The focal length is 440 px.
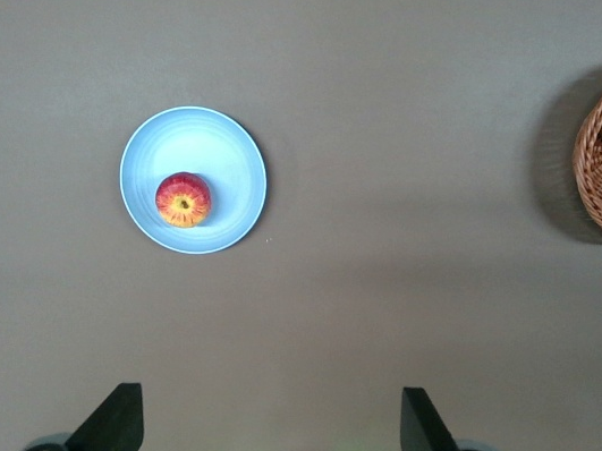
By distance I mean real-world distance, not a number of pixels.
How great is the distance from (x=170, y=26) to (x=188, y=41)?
2.9 centimetres

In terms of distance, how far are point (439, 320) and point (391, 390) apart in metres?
0.14

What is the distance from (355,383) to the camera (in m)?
0.68

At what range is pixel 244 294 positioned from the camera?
0.65 metres

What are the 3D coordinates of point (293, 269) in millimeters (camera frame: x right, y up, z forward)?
(-12, -65, 646)

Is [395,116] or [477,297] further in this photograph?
[477,297]

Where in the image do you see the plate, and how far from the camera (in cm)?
[222, 156], 60.9 cm

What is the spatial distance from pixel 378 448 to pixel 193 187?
20.17 inches

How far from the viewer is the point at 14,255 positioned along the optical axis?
0.64m

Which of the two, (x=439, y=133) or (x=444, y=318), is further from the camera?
(x=444, y=318)

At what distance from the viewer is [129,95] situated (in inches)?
23.61

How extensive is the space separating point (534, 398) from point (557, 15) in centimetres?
56.3

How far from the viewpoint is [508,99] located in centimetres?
60.2

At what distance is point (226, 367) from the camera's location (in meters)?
0.68

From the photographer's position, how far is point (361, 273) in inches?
25.50

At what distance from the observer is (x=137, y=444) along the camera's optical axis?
142 mm

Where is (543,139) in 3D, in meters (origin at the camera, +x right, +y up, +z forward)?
(0.337, 0.119, 0.612)

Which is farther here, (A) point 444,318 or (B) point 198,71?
(A) point 444,318
